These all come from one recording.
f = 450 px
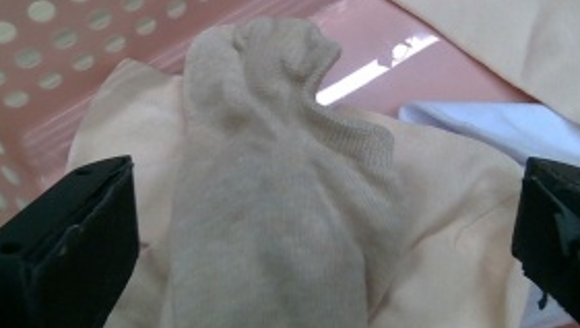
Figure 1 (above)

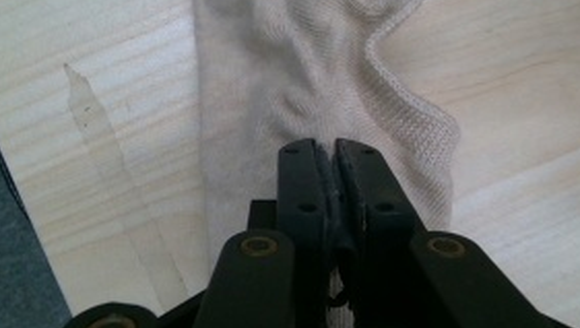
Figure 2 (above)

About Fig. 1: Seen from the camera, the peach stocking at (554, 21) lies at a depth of 202 mm.
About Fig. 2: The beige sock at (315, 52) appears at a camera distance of 114 mm.
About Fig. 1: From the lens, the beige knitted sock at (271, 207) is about 142 mm away.
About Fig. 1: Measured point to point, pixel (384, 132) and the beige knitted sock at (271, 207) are 43 mm apart.
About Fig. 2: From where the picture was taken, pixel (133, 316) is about 61 mm away.
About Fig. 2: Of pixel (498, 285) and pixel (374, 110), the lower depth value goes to pixel (498, 285).
